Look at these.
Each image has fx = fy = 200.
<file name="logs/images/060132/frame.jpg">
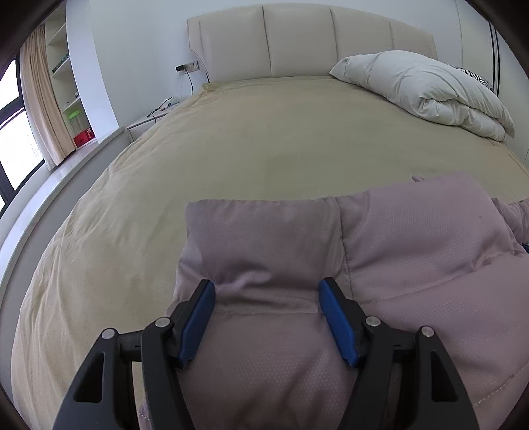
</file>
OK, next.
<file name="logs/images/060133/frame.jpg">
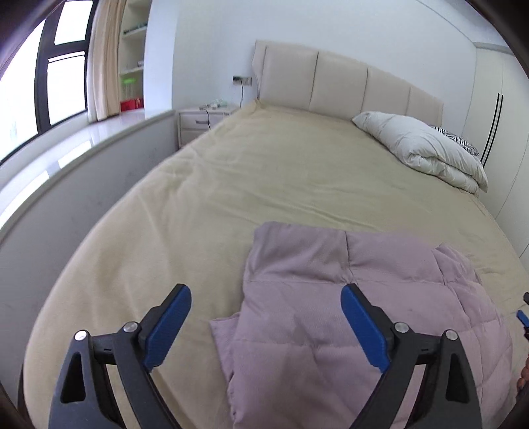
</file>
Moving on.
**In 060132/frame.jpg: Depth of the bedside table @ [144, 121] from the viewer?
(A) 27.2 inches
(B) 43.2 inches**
(B)

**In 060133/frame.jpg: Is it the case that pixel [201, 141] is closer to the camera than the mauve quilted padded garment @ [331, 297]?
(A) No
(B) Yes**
(A)

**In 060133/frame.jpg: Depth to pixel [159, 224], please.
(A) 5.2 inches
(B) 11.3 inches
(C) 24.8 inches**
(B)

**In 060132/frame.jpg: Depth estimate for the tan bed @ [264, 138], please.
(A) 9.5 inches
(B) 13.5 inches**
(B)

